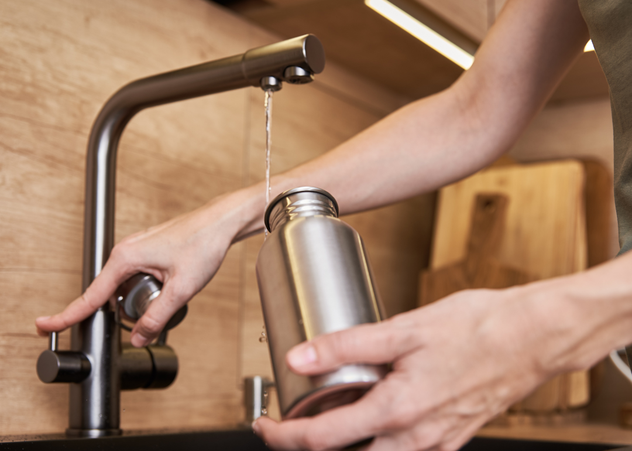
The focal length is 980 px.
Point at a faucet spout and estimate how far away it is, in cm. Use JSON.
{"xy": [101, 329], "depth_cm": 88.0}
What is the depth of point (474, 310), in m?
0.581
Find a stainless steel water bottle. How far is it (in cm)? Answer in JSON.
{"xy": [313, 297], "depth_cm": 59.7}
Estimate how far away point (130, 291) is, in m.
0.840
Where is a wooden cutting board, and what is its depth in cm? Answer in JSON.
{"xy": [524, 242], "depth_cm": 160.0}
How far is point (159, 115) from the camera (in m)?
1.168
